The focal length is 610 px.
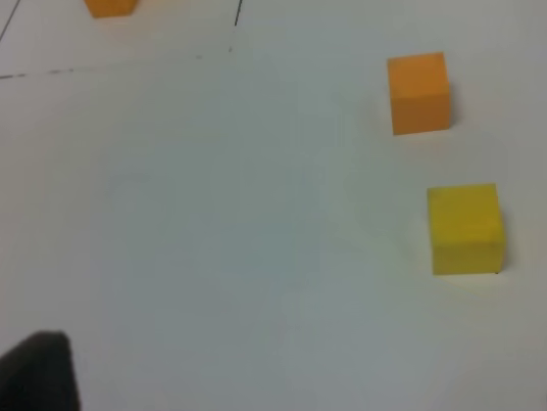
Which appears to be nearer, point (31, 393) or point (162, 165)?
point (31, 393)

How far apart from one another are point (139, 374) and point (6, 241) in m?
0.168

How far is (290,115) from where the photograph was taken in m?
0.492

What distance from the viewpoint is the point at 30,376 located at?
103mm

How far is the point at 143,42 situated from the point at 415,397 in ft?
1.353

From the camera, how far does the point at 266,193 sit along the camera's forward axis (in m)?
0.449

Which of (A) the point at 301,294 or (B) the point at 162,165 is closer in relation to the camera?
(A) the point at 301,294

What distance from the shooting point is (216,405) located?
0.363 meters

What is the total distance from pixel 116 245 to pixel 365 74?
0.784ft

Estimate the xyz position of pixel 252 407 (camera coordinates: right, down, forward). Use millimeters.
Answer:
(-12, 116, 358)

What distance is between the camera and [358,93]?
49.0 cm

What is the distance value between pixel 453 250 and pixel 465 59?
0.197 m

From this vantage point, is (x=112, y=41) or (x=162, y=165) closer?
(x=162, y=165)

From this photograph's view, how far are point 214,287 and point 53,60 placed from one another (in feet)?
1.054

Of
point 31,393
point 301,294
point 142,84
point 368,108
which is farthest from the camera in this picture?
point 142,84

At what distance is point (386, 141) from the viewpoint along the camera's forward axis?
45.5 centimetres

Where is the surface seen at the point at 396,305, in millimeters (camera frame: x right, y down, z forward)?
(75, 61, 377)

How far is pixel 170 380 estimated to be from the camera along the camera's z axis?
1.243 feet

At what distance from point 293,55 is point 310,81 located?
3.8 centimetres

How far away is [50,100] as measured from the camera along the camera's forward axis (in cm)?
56.5

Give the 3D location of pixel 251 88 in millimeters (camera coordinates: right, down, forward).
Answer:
(-19, -99, 520)

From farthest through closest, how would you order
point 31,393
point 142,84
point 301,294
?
point 142,84 → point 301,294 → point 31,393

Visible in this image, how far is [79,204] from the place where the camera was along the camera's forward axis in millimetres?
481
